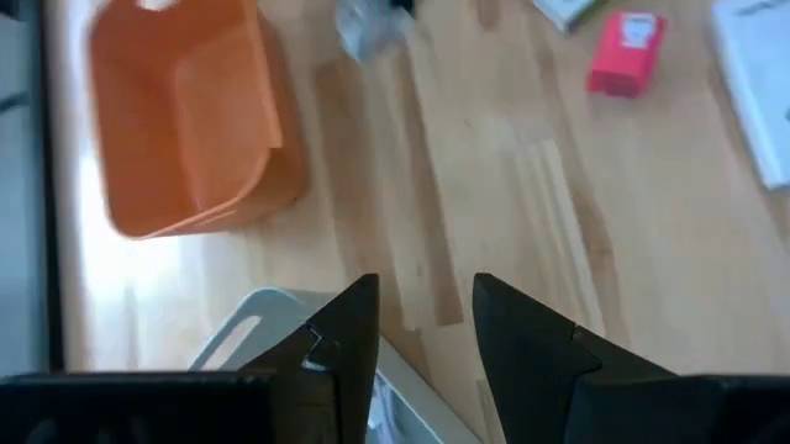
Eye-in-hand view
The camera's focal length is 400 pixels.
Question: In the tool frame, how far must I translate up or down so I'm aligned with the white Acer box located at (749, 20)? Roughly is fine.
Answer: Go 0.09 m up.

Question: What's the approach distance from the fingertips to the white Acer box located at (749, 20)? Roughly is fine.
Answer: Something like 0.16 m.

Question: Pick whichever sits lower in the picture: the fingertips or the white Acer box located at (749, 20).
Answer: In the picture, the fingertips appear lower than the white Acer box located at (749, 20).

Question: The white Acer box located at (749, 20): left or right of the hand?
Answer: Should be right.

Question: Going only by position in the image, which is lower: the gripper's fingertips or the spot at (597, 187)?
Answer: In the image, the gripper's fingertips appear lower than the spot at (597, 187).

